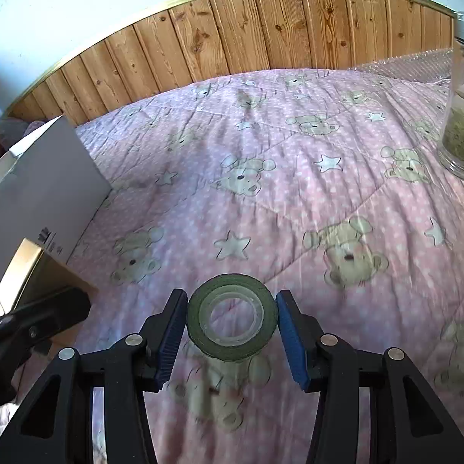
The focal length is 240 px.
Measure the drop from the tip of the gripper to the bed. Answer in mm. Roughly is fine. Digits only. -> 24
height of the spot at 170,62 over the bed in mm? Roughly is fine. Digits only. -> 75
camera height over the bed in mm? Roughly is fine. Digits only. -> 147
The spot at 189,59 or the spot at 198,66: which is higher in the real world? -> spot at 189,59
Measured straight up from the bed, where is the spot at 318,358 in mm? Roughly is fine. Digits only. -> 58
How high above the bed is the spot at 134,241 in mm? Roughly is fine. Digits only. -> 0
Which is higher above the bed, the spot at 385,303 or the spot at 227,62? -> spot at 227,62
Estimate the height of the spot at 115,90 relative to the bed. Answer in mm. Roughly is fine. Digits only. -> 55
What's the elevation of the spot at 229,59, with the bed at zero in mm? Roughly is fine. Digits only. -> 44
